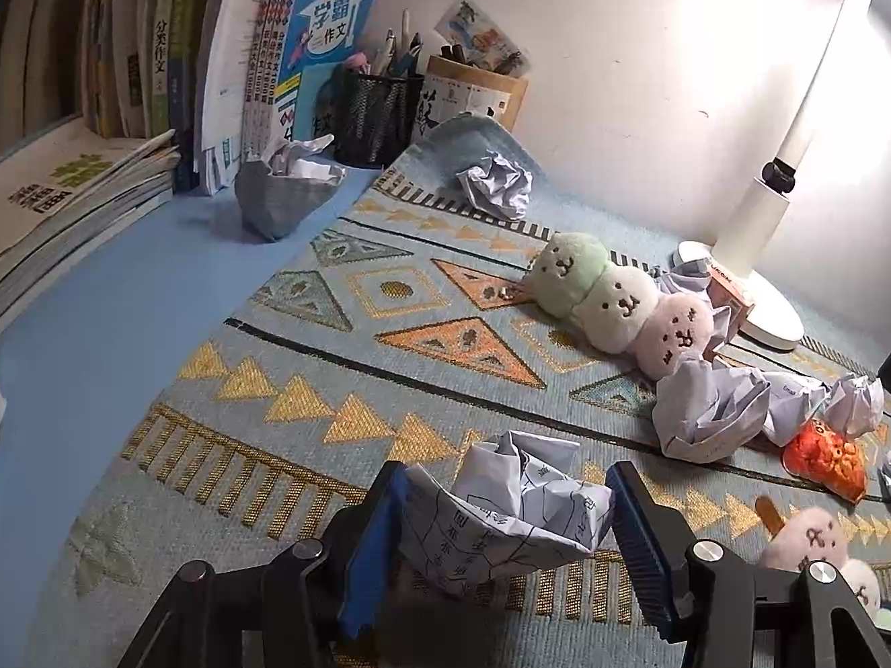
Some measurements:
(1) How wide does the hand have to open to take the white cat plush at [623, 298] in cm? Just the number.
Solution: 3.4
(2) What's the range from the camera to the white cat plush at [623, 298] in cm? Just the number.
Solution: 21.5
(3) How far apart are the white cat plush at [623, 298] and the patterned rug at [388, 346] in real space, point to point in cm? Just the number.
Solution: 12.5
